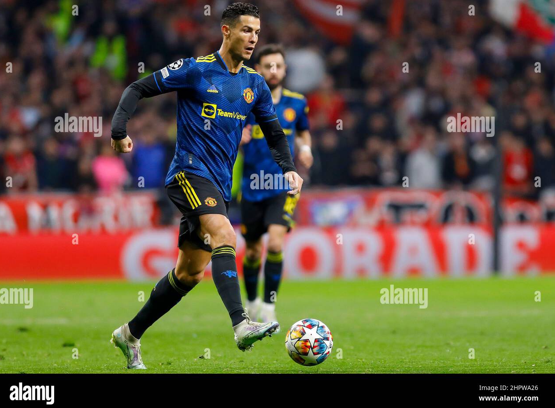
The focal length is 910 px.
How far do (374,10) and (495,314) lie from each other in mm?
12172

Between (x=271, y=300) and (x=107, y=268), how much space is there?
6.40m

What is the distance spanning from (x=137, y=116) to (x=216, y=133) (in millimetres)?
11532

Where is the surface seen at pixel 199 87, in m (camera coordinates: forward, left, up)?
(6.51, 0.55, 0.83)

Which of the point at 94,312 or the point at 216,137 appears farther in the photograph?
the point at 94,312

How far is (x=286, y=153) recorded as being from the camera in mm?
6832

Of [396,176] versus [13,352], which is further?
[396,176]

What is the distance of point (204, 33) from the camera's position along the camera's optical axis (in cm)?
1935

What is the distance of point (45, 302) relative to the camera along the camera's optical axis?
39.5ft

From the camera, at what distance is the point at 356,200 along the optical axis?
1576 cm

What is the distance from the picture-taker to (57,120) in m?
17.4

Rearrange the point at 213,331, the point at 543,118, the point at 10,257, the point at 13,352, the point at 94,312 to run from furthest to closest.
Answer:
the point at 543,118
the point at 10,257
the point at 94,312
the point at 213,331
the point at 13,352

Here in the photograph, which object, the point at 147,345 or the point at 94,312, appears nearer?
the point at 147,345

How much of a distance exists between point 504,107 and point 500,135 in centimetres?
92

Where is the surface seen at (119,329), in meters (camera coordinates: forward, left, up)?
(6.66, 1.15, -0.92)

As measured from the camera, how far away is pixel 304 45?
1967cm

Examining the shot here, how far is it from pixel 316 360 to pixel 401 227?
9.31 m

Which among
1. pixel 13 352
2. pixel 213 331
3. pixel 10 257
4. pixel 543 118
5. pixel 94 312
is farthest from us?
pixel 543 118

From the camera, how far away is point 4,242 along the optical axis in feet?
48.4

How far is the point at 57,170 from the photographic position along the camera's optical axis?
16172 millimetres

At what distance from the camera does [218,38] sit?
762 inches

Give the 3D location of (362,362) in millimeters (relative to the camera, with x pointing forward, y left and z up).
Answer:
(6836, -637, -1188)

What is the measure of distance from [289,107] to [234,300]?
156 inches
